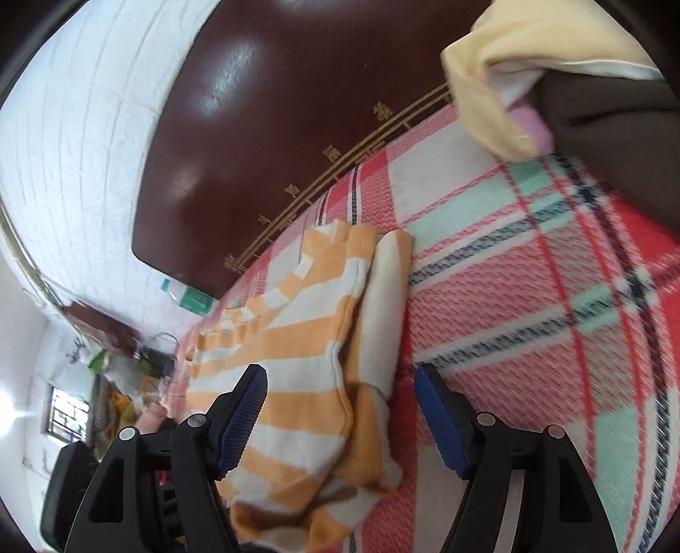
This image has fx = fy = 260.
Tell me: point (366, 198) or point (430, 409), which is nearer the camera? point (430, 409)
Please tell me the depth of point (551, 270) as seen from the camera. 82 mm
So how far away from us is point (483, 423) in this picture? 69 mm
